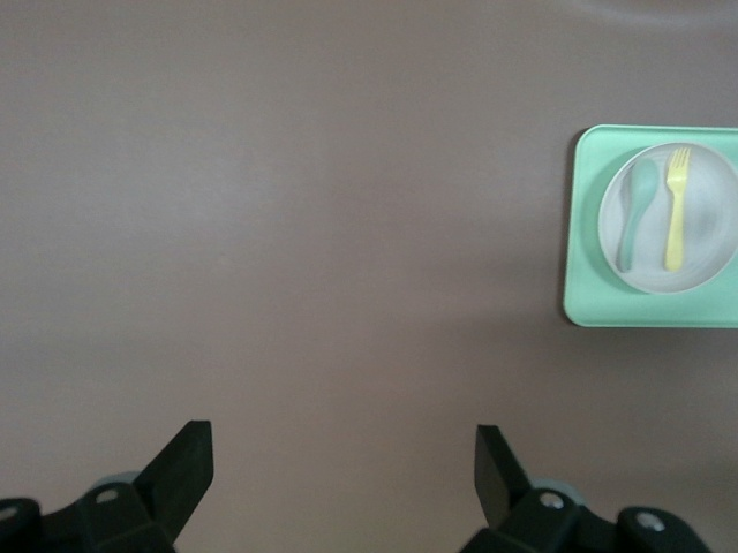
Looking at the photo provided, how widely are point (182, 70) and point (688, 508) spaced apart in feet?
3.06

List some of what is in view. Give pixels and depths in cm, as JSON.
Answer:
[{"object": "plate", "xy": [709, 237], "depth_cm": 59.5}]

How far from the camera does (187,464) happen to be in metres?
0.13

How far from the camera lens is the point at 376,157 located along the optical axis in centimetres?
57.6

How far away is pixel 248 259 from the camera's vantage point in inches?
23.01

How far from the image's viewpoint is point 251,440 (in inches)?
24.26

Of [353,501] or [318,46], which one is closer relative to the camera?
[318,46]

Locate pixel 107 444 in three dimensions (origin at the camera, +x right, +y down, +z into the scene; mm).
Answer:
(-363, 224, 608)

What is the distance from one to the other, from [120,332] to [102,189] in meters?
0.19

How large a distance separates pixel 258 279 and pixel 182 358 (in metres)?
0.15

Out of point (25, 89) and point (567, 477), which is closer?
point (25, 89)

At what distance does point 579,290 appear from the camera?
0.61 m

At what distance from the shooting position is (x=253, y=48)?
55.2 centimetres

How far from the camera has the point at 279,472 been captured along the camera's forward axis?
2.047 ft

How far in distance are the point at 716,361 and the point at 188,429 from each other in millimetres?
739

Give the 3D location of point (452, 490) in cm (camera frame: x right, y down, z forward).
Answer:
(11.5, 30.0, 63.8)

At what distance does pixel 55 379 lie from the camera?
0.59 meters

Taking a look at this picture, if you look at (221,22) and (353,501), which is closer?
(221,22)
